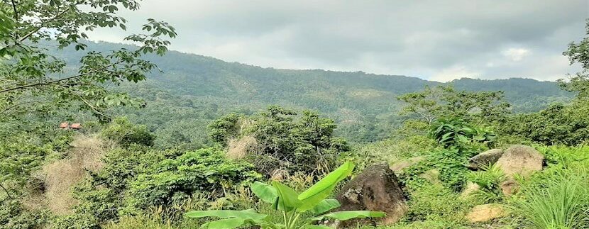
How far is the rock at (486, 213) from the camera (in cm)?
355.3
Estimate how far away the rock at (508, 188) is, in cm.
404.7
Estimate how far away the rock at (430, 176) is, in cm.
519.1
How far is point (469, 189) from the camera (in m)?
4.36
